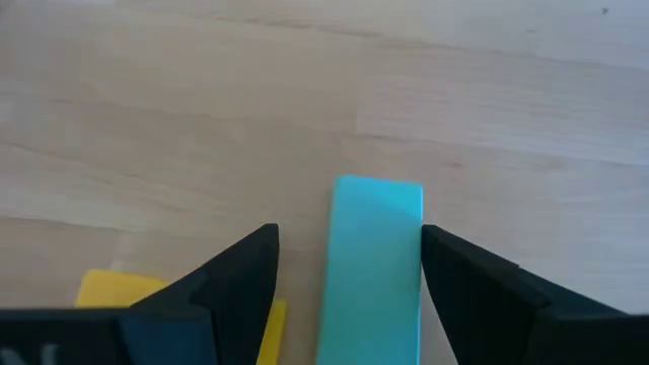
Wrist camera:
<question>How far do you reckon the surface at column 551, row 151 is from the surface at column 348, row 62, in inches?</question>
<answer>My estimate is 3.5 inches.</answer>
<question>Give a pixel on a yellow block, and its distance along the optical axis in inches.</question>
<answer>column 112, row 289, 4.0 inches</answer>
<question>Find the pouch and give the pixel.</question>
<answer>I'd need a view that shows the pouch, and this one doesn't.</answer>
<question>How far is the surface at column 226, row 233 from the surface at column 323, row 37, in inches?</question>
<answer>The distance is about 3.6 inches.</answer>
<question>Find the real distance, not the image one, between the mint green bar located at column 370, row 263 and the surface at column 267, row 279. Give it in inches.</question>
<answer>About 1.3 inches apart.</answer>
